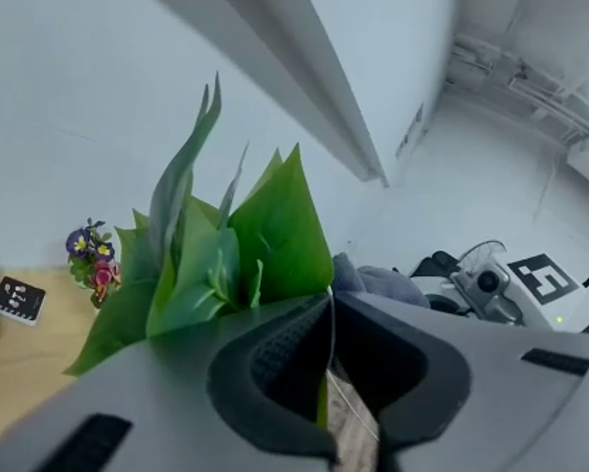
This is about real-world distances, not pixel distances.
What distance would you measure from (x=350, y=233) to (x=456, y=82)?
2.438 metres

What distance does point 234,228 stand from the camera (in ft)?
0.365

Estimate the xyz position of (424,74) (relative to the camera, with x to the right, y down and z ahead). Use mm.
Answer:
(900, -1123, 1049)

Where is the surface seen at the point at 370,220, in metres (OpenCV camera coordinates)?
(0.927, -0.175, 2.508)

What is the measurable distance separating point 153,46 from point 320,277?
48.2 centimetres

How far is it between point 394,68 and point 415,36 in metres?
0.262

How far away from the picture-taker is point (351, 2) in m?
0.302

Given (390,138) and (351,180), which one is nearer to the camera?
(390,138)

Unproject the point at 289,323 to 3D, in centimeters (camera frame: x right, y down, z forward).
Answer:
(-0.2, 3.4, 8.2)

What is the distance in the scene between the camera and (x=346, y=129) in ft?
3.344

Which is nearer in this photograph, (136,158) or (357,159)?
(136,158)

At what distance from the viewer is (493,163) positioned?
178.6 cm

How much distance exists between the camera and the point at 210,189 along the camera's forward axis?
618mm

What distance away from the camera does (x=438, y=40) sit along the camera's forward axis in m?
0.880

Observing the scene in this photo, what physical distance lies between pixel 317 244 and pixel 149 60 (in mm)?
467

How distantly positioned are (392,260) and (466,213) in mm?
1061

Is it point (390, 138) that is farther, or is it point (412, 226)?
point (412, 226)

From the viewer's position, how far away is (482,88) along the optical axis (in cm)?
156.7

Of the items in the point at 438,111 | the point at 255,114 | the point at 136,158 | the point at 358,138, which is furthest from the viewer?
the point at 438,111

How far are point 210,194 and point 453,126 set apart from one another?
9.541 ft

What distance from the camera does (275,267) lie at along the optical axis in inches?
4.26

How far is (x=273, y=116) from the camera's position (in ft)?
2.019

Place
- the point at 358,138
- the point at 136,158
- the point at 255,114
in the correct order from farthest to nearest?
the point at 358,138 → the point at 255,114 → the point at 136,158
